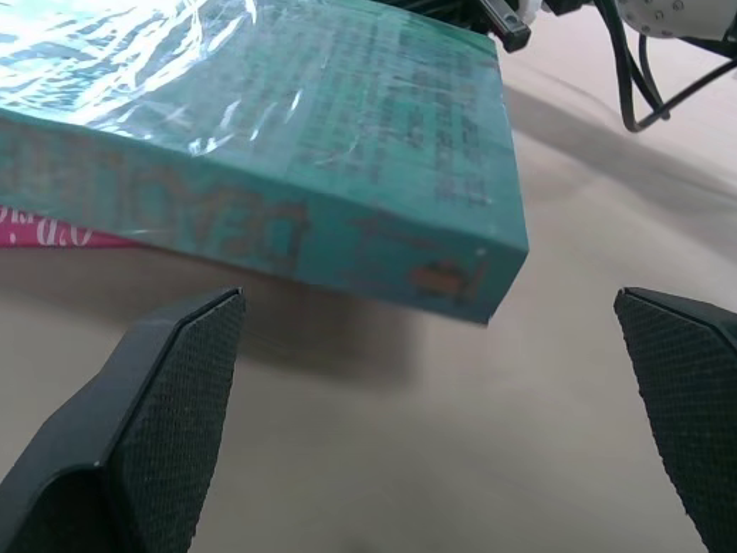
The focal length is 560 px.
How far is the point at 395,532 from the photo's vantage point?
5.30 inches

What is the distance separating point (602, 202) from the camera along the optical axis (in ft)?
0.92

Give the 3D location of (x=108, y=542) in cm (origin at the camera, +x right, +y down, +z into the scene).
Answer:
(-2.9, 2.9, 6.2)

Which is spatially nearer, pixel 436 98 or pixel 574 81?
pixel 436 98

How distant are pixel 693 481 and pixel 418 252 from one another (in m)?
0.09

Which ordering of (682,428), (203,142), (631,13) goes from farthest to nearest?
1. (631,13)
2. (203,142)
3. (682,428)

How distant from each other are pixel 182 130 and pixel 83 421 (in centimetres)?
10.0

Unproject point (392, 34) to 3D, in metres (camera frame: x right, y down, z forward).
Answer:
(0.010, -0.102, 0.233)

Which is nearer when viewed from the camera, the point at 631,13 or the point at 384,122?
the point at 384,122

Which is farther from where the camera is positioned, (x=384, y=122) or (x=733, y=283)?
(x=733, y=283)

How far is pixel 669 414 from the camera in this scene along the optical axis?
0.281ft

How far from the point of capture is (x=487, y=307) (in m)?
0.16

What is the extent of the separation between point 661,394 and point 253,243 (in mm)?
106

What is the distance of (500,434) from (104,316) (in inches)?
4.67

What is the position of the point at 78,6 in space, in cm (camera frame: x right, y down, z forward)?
(-9.4, -8.8, 17.9)

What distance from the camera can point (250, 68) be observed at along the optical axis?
0.589ft

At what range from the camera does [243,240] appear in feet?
0.51

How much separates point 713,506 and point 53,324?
0.16m

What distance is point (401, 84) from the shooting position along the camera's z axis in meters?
0.20

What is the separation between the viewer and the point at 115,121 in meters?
0.14

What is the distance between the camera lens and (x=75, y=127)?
137 millimetres

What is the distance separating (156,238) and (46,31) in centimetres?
7.2

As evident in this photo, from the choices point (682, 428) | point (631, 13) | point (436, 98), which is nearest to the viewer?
point (682, 428)
